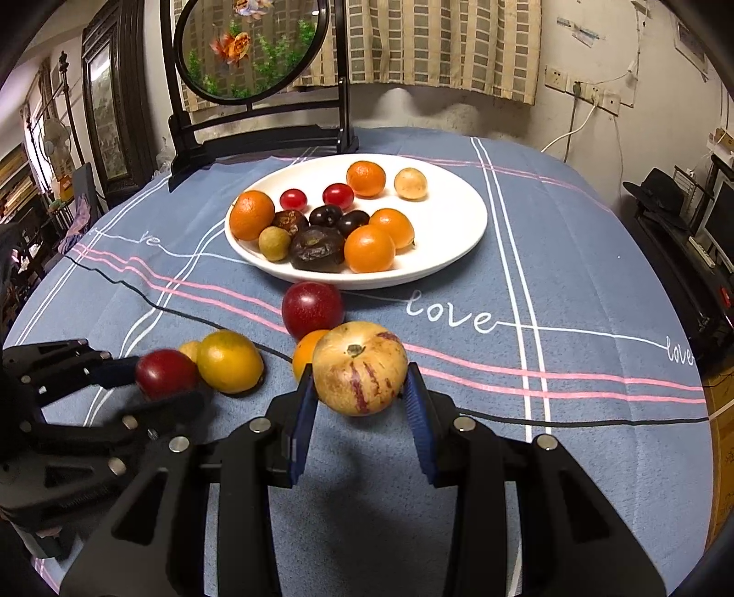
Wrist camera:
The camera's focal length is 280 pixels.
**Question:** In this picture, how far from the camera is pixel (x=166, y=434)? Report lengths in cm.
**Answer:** 10.2

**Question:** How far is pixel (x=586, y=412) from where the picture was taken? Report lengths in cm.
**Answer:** 12.6

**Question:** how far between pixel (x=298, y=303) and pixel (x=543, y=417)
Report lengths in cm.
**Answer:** 16.4

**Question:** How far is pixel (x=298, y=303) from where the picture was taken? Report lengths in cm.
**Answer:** 16.5

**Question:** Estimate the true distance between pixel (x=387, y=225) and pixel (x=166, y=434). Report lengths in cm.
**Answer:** 20.4

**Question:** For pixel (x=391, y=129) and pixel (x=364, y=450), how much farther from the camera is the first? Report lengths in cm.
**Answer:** 38.0

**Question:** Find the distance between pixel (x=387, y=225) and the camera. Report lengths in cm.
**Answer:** 21.5

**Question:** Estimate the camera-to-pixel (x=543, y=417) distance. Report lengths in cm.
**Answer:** 13.2

